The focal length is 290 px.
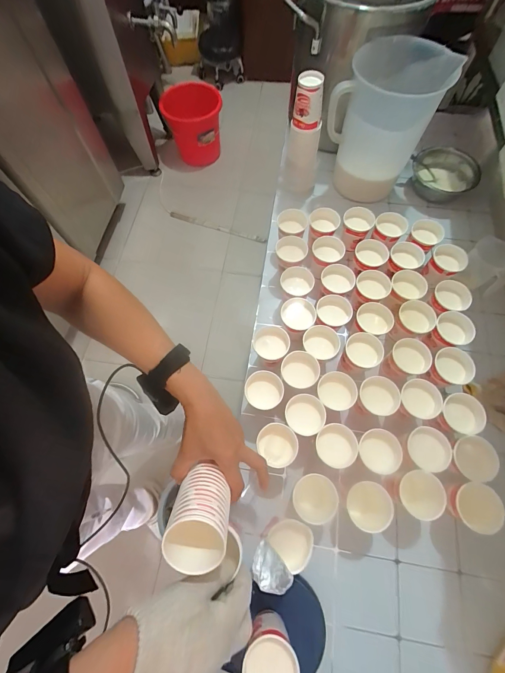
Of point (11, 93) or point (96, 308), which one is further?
point (11, 93)

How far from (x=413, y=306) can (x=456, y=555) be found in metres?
0.43

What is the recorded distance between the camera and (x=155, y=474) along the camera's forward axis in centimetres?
121.6

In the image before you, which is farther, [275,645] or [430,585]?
[430,585]

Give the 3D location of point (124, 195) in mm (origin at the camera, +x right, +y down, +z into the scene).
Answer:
(-816, -899, 1875)

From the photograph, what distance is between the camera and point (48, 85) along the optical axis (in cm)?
114.8

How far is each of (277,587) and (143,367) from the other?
1.113 feet

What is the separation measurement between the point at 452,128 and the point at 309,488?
1.18 meters

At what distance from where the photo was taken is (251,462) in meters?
0.42

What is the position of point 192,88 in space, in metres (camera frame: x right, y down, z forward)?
(-0.352, -1.450, 1.716)

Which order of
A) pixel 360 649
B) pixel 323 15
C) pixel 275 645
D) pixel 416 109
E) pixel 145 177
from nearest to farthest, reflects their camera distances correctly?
1. pixel 275 645
2. pixel 360 649
3. pixel 416 109
4. pixel 323 15
5. pixel 145 177

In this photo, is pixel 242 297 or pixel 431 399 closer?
pixel 431 399

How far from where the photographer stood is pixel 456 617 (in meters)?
0.46

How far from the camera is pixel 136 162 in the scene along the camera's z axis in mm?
1830

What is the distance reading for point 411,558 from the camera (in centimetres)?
48.7

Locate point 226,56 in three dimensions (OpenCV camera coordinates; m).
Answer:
(-0.173, -1.846, 1.931)

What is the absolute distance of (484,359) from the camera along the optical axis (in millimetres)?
615

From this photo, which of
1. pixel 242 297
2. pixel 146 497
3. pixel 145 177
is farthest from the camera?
pixel 145 177

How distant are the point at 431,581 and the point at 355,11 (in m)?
1.04

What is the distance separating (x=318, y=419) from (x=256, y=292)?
4.117 feet

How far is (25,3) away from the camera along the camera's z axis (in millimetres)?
988

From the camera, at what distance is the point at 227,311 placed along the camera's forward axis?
1813mm

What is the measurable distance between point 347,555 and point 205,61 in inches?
116.58
